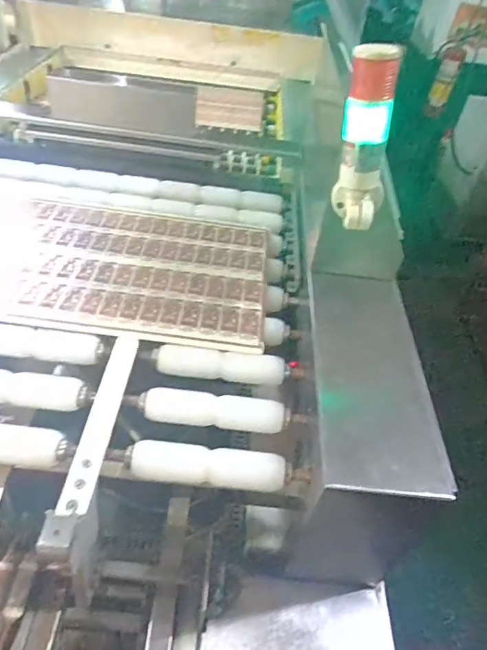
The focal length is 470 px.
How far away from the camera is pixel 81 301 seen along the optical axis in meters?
0.721

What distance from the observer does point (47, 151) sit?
1.013 meters

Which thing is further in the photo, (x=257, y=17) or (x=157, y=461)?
(x=257, y=17)

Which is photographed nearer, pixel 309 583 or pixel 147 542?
pixel 309 583

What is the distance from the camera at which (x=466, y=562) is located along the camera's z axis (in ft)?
4.920

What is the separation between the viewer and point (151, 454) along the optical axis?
55.9cm

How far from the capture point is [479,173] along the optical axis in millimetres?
2304

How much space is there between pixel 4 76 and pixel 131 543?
119.2cm

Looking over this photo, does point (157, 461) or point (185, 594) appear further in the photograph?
point (185, 594)

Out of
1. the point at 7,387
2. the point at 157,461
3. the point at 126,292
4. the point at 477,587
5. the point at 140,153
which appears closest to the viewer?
the point at 157,461

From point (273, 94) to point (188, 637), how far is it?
4.643 feet

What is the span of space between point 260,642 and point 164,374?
369 millimetres

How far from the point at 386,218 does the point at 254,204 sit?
34.7 cm

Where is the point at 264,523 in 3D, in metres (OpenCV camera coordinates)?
(0.035, 0.327, 0.775)

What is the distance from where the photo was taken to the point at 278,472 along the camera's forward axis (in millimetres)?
557

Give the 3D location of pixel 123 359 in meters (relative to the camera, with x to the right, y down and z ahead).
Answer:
(-0.167, 0.048, 0.655)

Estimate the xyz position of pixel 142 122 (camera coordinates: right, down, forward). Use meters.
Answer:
(-0.218, -0.436, 1.011)

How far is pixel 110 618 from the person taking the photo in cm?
64.1

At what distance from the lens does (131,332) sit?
0.688m

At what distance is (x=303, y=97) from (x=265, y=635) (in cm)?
111.7

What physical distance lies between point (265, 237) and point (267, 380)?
1.059ft

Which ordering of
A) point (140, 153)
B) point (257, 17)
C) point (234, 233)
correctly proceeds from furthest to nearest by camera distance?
point (257, 17) > point (140, 153) > point (234, 233)

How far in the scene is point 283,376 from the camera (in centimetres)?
67.3
